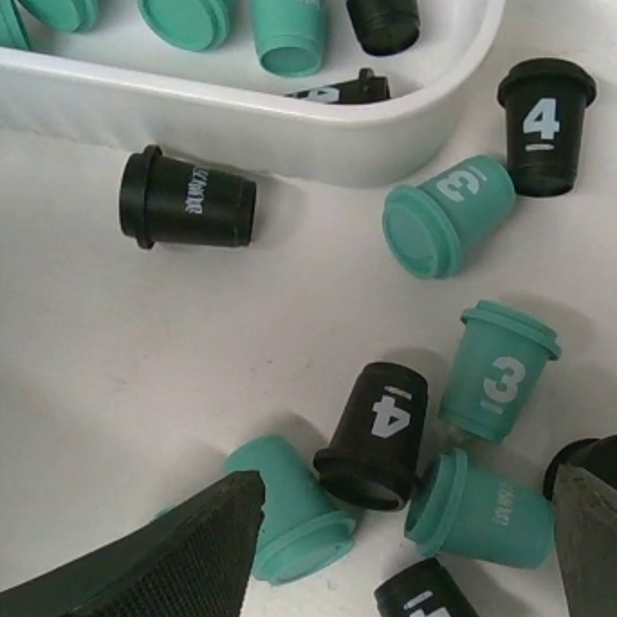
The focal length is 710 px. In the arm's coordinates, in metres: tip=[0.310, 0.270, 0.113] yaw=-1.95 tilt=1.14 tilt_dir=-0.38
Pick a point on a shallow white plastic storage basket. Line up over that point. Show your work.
Shallow white plastic storage basket: at (110, 85)
Where the gripper would land: (392, 534)
Offset right in the image ≈ -0.085 m
Offset up in the image ≈ 0.129 m
Image right, in the arm's axes = (cos(yaw), sin(yaw)) = (cos(-1.95), sin(-1.95)) = (-0.370, -0.929)
Image up, in the arm's axes = (-sin(yaw), cos(yaw)) = (0.929, -0.370)
Move = offset right · image right + offset up · image up = -0.085 · (-0.370, -0.929) + 0.129 · (0.929, -0.370) = (0.151, 0.031) m
New position = tip + move = (0.310, 0.270) + (0.151, 0.031) = (0.461, 0.301) m
Length of the move = √(0.151² + 0.031²) = 0.154 m
Lined up before moving (within 0.02 m)? 0.154 ≥ 0.02, so no
